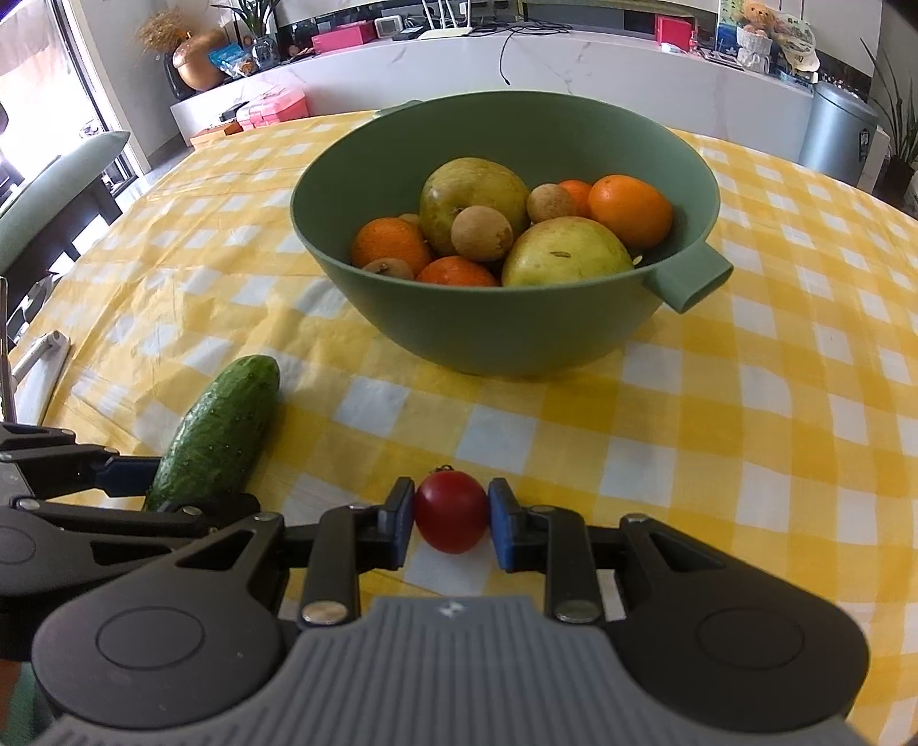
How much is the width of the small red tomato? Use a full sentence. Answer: A grasp on the small red tomato requires a jaw opening of about 27 mm.
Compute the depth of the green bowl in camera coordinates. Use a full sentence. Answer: Seen from the camera, the green bowl lies at a depth of 140 mm.
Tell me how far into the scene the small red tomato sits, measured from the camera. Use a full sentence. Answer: Relative to the camera, the small red tomato sits at a depth of 134 mm.
